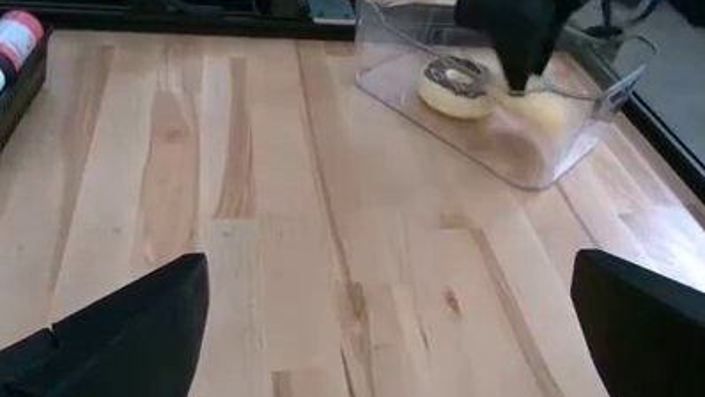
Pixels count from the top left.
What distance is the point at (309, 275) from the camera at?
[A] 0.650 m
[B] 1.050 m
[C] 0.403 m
C
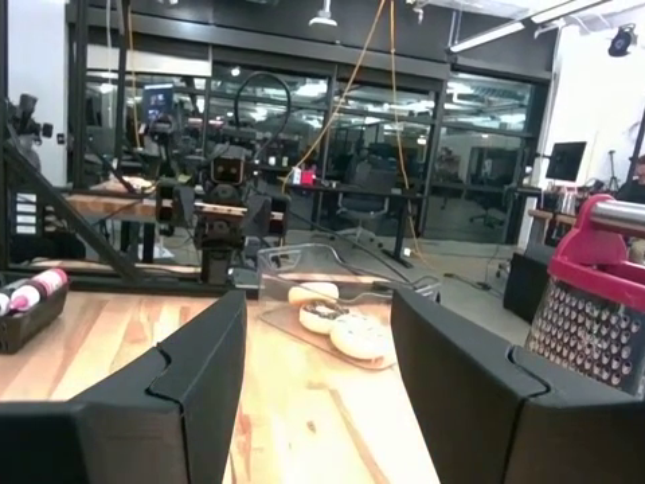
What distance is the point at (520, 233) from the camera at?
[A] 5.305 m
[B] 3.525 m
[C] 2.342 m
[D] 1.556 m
A
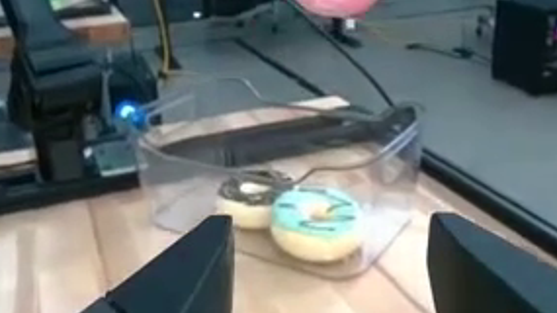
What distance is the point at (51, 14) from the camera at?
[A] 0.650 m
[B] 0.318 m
A
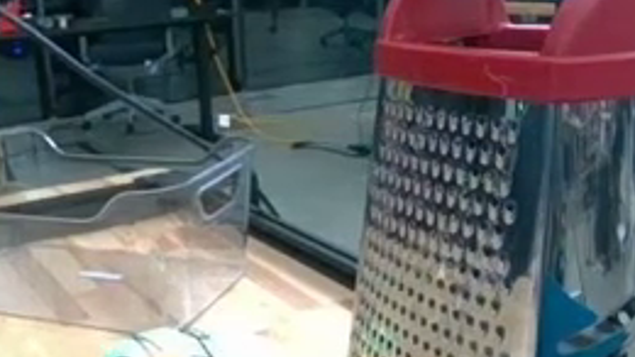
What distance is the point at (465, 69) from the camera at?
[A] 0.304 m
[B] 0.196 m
A
